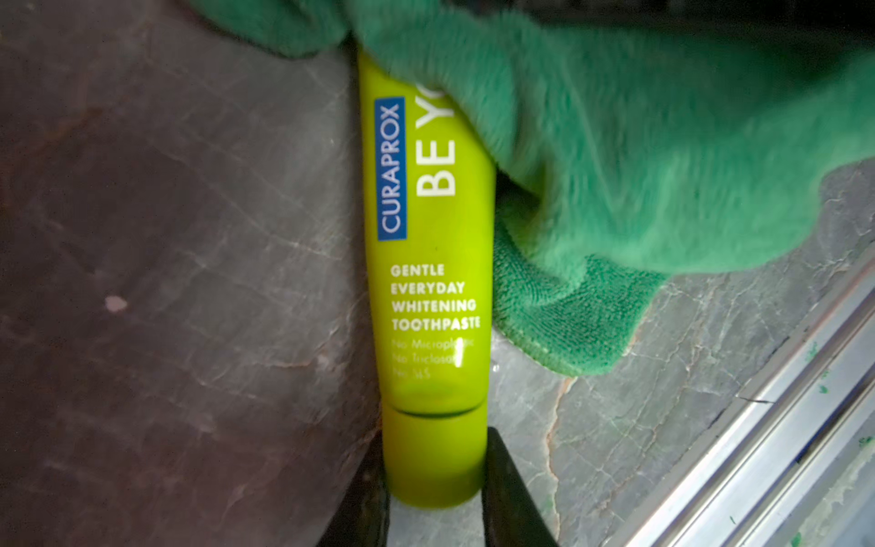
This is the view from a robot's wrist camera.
Q1. Is the breadth of the lime-green tube smaller than 50 mm? (yes/no)
A1. yes

Q2. What is the depth value of the lime-green tube? Tell me briefly.
A2. That's 75 mm.

Q3. Check the length of the lime-green tube. Tell me briefly.
A3. 98 mm, roughly.

